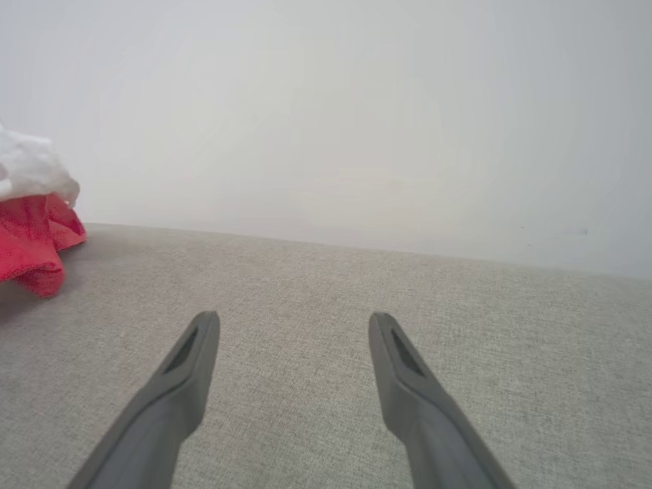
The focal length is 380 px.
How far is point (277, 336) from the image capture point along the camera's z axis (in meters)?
0.233

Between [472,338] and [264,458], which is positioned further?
[472,338]

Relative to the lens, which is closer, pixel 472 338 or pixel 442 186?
pixel 472 338

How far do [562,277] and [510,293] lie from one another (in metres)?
0.041

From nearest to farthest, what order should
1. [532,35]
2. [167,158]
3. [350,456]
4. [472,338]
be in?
1. [350,456]
2. [472,338]
3. [532,35]
4. [167,158]

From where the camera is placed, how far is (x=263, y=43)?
508mm

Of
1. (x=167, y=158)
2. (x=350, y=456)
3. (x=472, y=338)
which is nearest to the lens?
(x=350, y=456)

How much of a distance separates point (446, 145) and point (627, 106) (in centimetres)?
18.1

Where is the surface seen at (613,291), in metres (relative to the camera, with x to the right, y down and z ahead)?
(0.178, 0.029, 0.246)

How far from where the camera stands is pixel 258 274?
12.61 inches

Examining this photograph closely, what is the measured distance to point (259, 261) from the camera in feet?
1.132

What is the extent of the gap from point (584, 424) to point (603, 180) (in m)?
0.395

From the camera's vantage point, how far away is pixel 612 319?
0.219 meters

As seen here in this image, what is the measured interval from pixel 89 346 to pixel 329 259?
0.198 m

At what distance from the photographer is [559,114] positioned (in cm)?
45.3

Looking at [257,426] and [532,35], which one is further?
[532,35]

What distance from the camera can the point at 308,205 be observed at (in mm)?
572

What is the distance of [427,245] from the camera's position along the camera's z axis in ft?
1.789

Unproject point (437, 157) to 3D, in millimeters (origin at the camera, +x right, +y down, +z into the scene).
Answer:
(138, -107, 502)

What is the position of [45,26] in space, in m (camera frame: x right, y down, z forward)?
(-0.429, -0.336, 0.570)

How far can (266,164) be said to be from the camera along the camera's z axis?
566 millimetres

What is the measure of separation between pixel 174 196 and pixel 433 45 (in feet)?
1.413
